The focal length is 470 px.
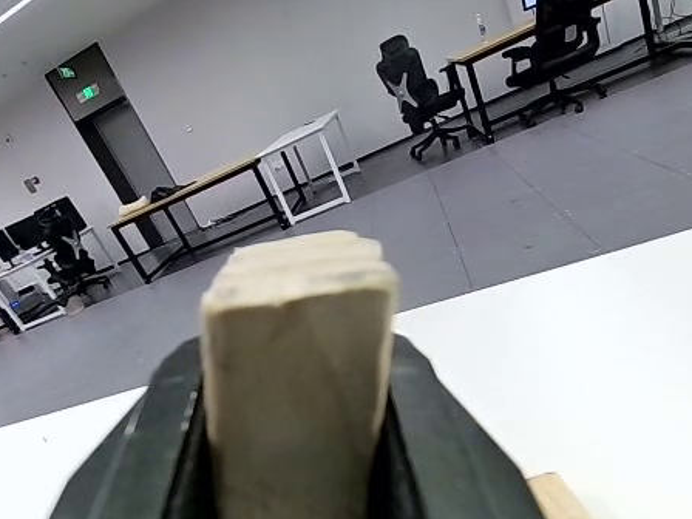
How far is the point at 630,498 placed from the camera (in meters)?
0.233

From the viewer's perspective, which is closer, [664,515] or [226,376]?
[226,376]

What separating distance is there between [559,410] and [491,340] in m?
0.087

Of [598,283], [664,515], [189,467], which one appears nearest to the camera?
[189,467]

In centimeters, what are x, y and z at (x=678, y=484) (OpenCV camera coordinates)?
(15.9, 10.8, 23.1)

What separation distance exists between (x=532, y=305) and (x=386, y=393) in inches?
14.12

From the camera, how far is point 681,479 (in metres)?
0.232

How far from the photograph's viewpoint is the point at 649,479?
23.8 centimetres

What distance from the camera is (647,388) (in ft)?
0.936

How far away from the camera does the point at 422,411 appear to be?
2.48 inches

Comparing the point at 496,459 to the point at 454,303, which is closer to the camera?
the point at 496,459

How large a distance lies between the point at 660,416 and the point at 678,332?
7.2cm

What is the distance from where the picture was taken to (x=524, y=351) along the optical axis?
0.352m

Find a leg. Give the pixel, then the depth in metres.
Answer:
[284,510], 0.063 metres

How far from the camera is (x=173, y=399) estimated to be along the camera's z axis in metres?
0.064

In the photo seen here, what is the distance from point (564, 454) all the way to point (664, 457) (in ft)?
0.150

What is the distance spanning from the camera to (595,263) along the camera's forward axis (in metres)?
0.410

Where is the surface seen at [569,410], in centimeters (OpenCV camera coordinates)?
(13.5, 9.2, 29.2)
